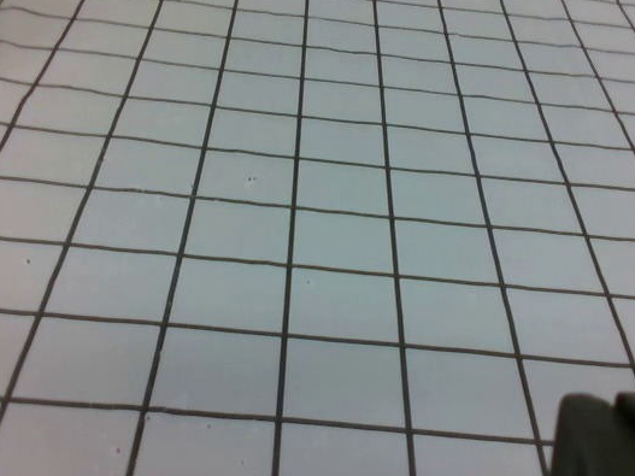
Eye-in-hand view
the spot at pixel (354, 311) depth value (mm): 378
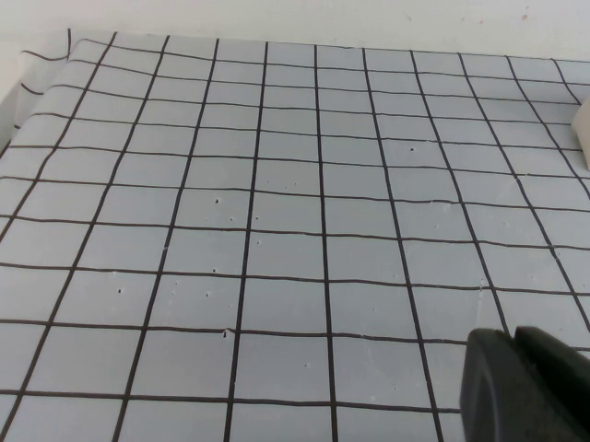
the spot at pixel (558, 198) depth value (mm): 405
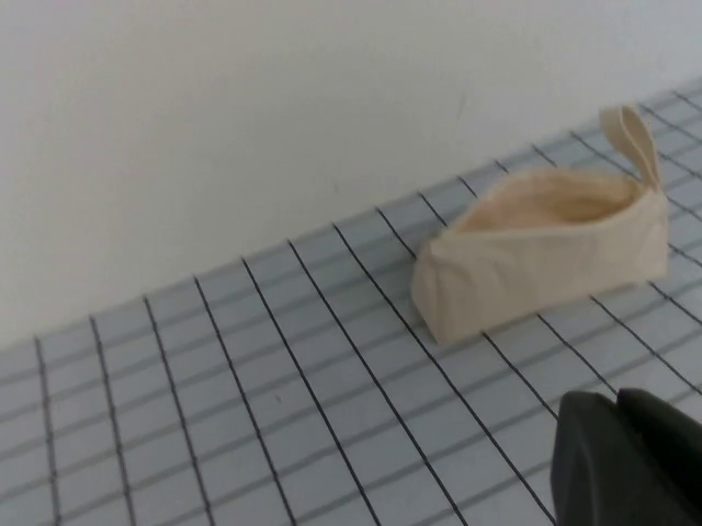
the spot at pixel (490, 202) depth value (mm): 520
